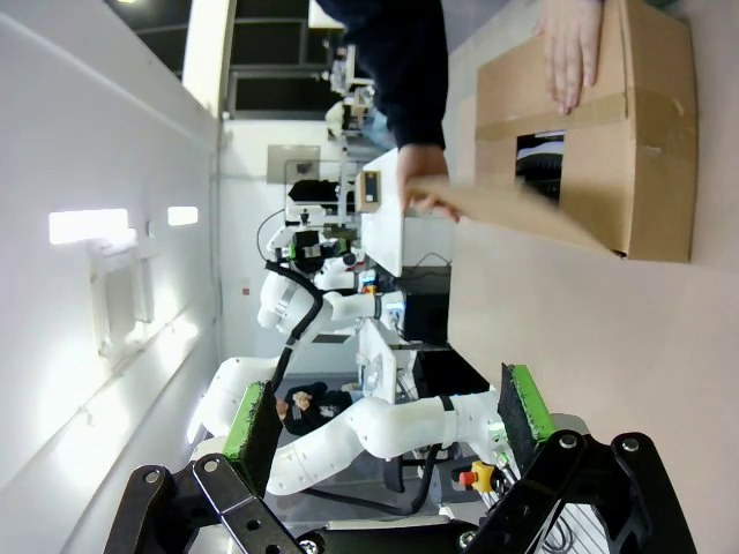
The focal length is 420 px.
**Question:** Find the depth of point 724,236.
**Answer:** ~29 centimeters

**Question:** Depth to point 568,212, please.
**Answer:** ~40 centimeters

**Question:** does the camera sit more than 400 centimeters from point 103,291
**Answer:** no

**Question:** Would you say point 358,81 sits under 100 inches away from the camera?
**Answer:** no

